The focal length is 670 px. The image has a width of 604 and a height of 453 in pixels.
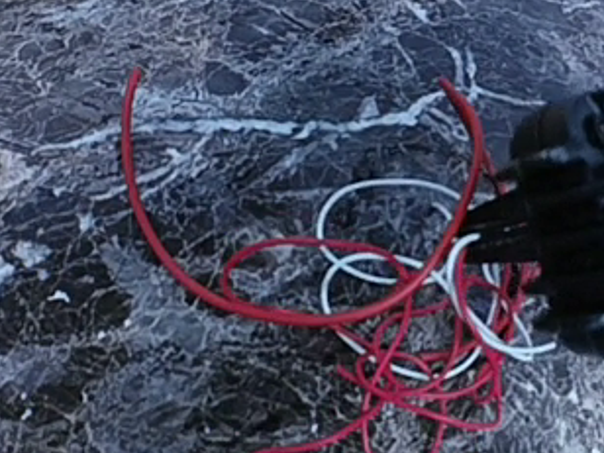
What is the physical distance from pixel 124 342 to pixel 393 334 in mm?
87

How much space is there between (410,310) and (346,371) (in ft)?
0.111

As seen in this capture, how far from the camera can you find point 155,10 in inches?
9.81

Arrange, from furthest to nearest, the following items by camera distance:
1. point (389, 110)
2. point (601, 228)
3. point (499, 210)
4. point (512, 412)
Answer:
point (389, 110), point (512, 412), point (499, 210), point (601, 228)

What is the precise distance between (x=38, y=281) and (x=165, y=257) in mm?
40

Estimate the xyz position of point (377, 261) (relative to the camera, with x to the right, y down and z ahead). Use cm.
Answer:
(2.6, 1.2, 23.1)

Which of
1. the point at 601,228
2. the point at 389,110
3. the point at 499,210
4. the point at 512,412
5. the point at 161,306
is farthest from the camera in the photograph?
the point at 389,110

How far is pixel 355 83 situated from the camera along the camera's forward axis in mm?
268

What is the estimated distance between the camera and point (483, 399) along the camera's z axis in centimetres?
21.9

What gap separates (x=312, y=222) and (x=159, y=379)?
0.076 m

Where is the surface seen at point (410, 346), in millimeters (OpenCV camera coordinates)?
(36, 40, 221)

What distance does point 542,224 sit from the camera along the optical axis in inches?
3.20

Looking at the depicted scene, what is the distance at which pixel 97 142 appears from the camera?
215mm

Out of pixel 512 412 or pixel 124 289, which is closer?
pixel 124 289

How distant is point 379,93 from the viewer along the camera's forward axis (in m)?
0.270

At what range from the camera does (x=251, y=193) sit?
22.7 centimetres

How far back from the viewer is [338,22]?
28.1cm

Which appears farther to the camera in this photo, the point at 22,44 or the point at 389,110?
the point at 389,110

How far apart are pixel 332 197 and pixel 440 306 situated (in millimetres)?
54

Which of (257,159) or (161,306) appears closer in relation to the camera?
(161,306)

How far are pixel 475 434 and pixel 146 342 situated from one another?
0.110 m

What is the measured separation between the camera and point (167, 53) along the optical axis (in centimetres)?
24.2

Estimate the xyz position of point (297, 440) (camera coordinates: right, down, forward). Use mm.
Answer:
(-3, 63, 192)
